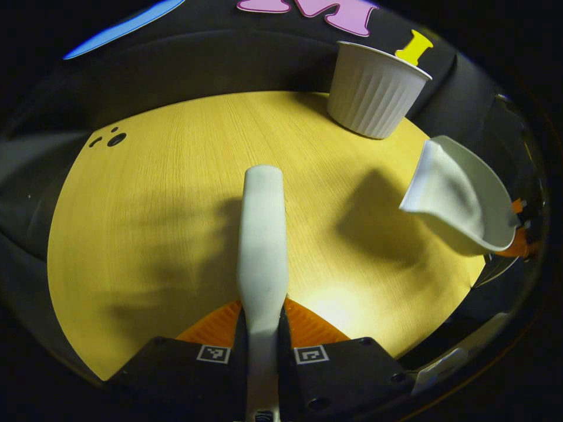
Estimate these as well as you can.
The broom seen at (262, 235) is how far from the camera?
Approx. 124 mm.

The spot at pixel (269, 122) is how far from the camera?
Approx. 347 mm.

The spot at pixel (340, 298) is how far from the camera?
Approx. 191 mm.

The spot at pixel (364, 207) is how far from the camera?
Approx. 263 mm.

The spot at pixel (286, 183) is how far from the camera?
Approx. 269 mm.

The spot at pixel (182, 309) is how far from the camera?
Approx. 157 mm.

